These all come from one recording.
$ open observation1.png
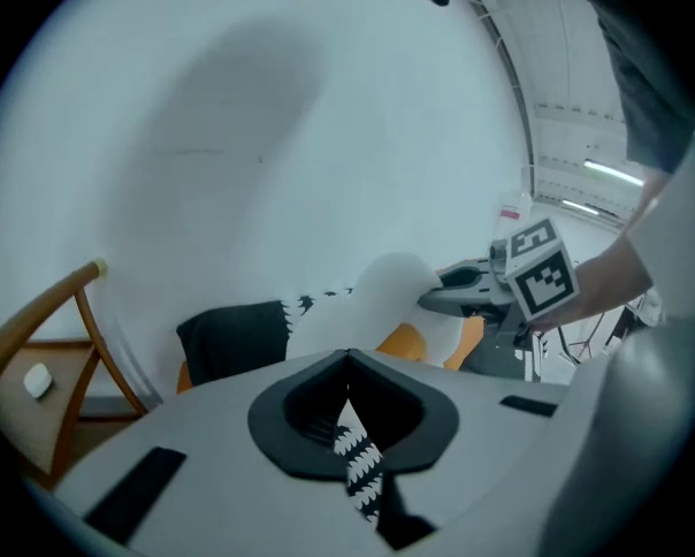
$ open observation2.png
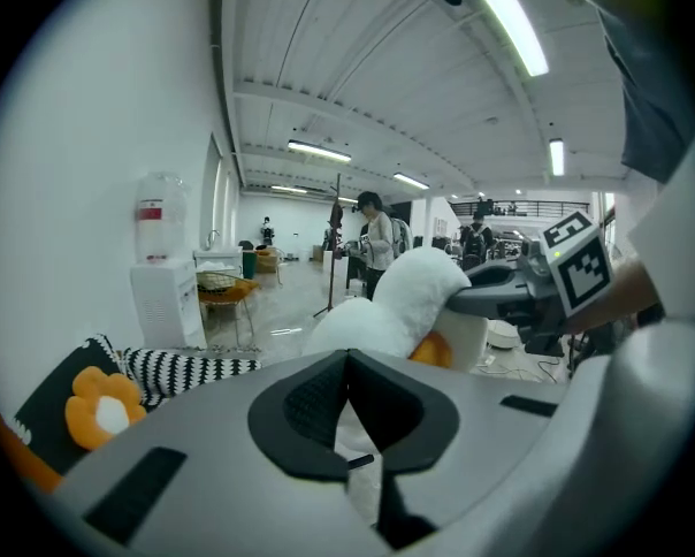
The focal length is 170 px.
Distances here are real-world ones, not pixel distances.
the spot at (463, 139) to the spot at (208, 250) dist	415.8 centimetres
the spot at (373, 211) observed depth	169.1 centimetres
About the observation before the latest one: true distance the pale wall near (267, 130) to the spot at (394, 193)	35.4 centimetres
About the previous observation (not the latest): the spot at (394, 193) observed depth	45.1 centimetres
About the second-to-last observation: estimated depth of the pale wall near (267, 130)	23.2 centimetres
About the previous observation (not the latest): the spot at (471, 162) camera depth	66.1 centimetres
